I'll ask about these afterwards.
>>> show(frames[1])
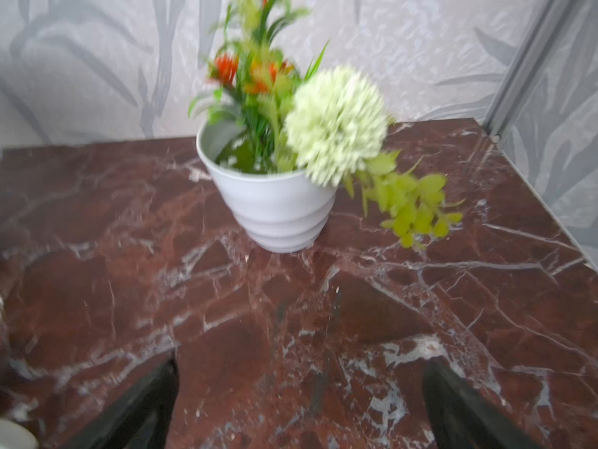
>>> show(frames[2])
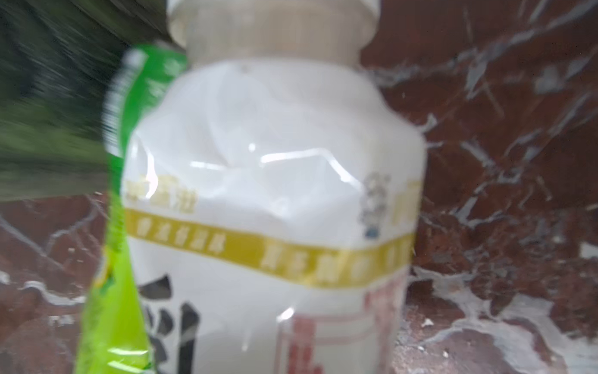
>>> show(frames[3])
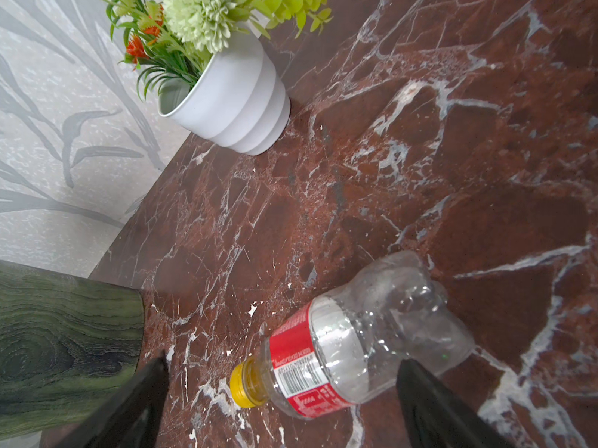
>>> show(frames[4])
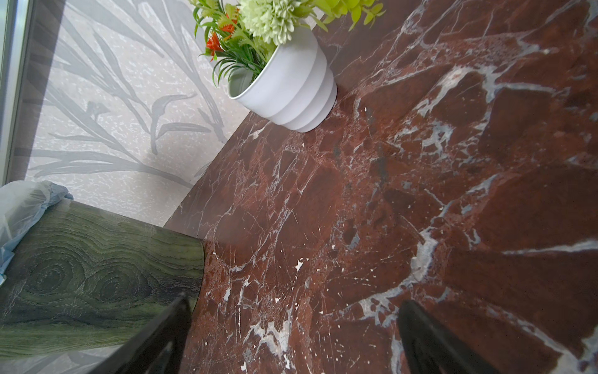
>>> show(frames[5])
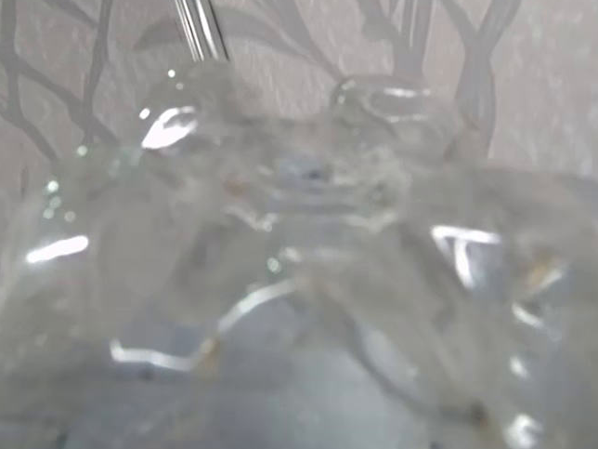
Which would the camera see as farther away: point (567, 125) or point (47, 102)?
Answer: point (47, 102)
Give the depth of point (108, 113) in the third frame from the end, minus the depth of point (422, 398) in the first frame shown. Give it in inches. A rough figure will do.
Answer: 10 inches
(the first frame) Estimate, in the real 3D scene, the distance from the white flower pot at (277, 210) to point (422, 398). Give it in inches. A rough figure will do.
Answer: 7 inches
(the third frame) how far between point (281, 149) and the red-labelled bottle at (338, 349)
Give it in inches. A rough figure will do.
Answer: 9 inches
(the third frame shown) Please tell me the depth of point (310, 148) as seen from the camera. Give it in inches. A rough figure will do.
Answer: 11 inches
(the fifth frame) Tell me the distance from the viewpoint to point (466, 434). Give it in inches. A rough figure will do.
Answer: 3 inches
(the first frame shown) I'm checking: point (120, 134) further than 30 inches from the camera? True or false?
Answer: false
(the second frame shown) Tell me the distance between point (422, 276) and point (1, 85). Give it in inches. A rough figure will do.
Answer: 7 inches
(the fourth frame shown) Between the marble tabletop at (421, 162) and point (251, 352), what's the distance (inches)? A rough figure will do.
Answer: 11 inches
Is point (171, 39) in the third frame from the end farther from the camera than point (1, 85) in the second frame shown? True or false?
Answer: true
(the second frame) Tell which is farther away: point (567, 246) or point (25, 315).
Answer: point (25, 315)
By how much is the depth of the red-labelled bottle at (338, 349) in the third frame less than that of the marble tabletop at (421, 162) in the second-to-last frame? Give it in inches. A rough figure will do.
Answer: 2 inches
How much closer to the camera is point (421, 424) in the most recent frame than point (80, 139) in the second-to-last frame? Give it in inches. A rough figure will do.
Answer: 18 inches
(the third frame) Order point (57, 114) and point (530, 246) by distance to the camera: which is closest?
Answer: point (530, 246)
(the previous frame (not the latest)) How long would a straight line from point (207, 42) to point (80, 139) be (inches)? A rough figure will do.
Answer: 19 inches
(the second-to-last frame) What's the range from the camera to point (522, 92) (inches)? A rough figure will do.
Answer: 6 inches
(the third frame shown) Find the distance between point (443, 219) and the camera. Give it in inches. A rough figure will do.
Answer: 7 inches
